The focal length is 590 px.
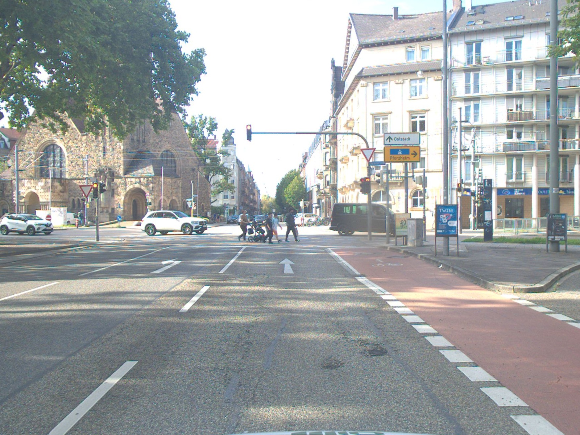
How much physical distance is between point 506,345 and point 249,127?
27187 mm

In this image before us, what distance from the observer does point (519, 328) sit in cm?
757

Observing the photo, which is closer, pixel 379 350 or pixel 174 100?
pixel 379 350

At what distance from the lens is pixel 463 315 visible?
851cm

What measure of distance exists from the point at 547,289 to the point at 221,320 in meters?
6.62

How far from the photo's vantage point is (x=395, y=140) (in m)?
23.9

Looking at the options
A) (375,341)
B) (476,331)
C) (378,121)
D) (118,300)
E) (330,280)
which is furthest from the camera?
(378,121)

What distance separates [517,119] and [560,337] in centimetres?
5265

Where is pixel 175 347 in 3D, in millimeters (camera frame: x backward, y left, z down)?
(-6634, 1289, 1390)

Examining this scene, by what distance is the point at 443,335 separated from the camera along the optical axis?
283 inches

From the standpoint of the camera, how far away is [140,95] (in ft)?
94.5

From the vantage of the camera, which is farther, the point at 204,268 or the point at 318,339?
the point at 204,268

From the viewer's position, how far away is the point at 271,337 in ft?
23.6

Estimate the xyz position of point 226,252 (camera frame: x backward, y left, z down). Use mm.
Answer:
(-21759, 2349, 1221)

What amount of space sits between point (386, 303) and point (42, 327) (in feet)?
17.2

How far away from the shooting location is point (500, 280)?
1185 cm

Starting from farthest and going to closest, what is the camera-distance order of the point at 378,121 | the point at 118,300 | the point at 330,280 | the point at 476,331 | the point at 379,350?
the point at 378,121, the point at 330,280, the point at 118,300, the point at 476,331, the point at 379,350

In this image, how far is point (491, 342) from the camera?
6.74 meters

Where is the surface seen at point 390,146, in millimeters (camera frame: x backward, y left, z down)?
(-23920, -4147, -2788)

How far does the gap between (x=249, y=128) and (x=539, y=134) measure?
35.8 metres

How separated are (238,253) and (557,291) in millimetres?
12116

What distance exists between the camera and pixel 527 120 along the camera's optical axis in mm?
55319

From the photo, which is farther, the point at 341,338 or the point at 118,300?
the point at 118,300
